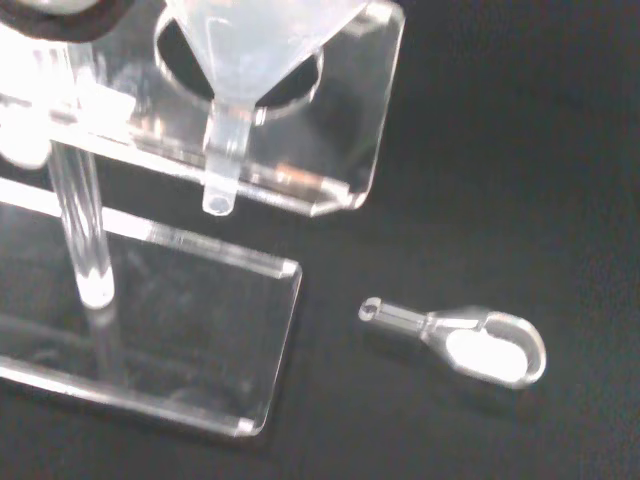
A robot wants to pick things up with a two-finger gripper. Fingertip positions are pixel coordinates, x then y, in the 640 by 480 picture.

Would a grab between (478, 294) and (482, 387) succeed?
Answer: Yes

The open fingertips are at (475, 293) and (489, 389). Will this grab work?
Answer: Yes

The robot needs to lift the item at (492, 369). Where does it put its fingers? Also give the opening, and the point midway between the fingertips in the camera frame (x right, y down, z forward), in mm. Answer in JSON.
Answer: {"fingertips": [[481, 377], [482, 303]], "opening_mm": 45, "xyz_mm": [90, 56, 348]}

